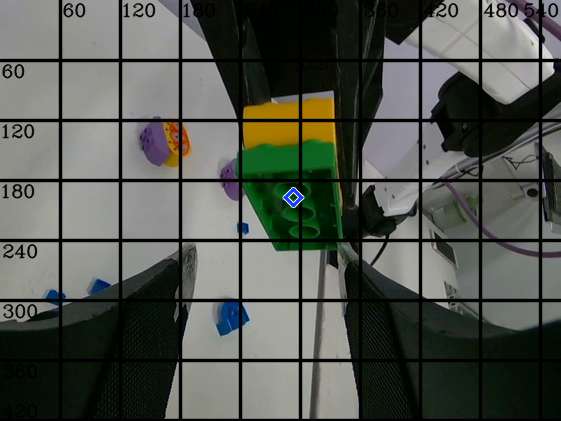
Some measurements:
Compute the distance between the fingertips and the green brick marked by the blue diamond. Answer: 3.8 cm.
